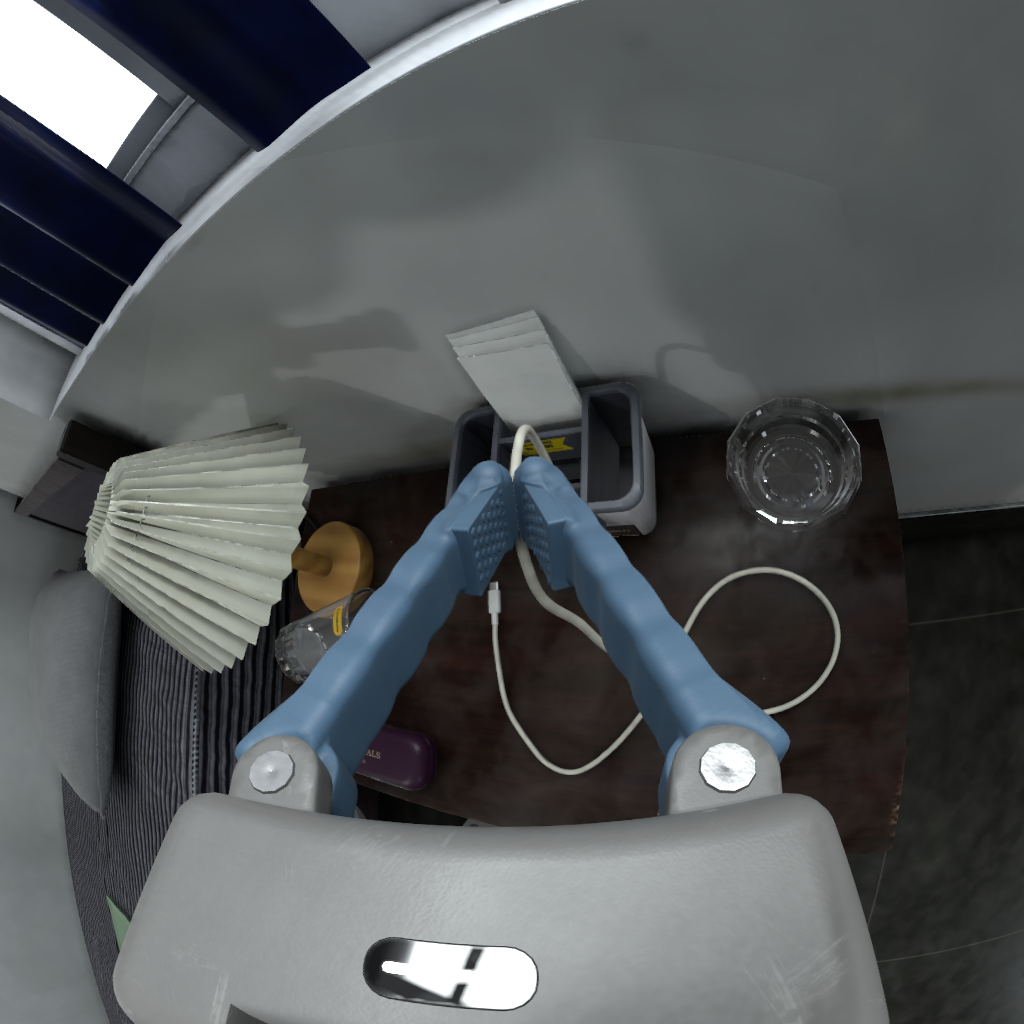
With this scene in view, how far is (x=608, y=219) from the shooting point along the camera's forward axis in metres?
0.189

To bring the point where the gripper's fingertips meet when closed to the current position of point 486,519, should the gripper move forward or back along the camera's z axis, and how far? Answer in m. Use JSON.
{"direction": "back", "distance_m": 0.029}

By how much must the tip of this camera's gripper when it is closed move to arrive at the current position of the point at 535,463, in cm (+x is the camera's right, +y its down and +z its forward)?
(0.6, -1.1, -1.9)

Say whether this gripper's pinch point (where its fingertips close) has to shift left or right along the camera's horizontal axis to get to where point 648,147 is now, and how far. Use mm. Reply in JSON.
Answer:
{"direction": "right", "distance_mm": 53}

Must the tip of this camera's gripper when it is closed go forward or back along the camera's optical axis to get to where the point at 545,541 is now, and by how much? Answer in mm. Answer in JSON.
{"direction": "back", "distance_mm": 35}

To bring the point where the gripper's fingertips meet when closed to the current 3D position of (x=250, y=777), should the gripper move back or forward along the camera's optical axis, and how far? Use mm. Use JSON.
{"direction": "back", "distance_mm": 110}

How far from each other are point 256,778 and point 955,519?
0.808m

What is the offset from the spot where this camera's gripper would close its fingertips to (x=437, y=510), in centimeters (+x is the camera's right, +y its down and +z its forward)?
(-7.3, 0.4, 27.9)

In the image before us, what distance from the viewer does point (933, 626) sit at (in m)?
0.533

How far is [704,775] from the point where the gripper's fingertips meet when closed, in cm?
12.7

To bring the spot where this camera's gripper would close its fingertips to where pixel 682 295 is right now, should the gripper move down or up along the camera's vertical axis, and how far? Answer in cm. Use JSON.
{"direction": "up", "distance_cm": 11.2}

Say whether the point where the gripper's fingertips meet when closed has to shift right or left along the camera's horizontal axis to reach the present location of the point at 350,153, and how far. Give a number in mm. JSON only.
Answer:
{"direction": "left", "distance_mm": 71}

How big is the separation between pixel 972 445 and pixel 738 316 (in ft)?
1.102

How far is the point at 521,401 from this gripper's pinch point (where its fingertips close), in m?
0.160

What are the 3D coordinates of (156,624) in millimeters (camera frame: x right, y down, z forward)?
(-267, 84, 284)

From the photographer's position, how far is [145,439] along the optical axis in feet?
1.494

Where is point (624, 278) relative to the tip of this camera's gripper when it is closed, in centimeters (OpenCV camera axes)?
(5.7, -11.6, 4.9)

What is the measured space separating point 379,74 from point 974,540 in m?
0.936

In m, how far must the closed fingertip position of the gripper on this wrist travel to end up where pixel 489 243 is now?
0.131

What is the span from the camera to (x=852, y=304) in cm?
20.7
